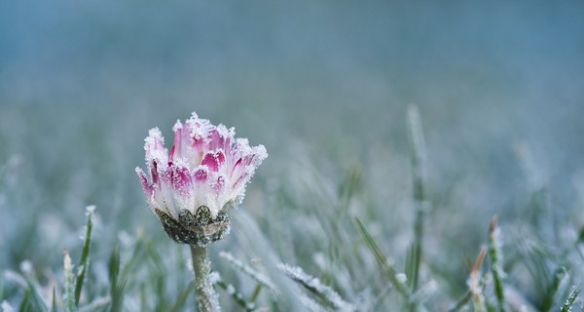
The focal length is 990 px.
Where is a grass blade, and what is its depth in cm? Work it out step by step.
Pixel: (417, 192)
Endpoints: (411, 309), (417, 108)
Apparent size = √((417 − 411)² + (309 − 108)²) = 201 px
Actual size ≈ 3.3 cm
Distance = focal length × actual size / apparent size = 990 × 3.3 / 201 = 16.3 cm
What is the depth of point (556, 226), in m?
0.174
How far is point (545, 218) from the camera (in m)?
0.176
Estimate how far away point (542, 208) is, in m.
0.178
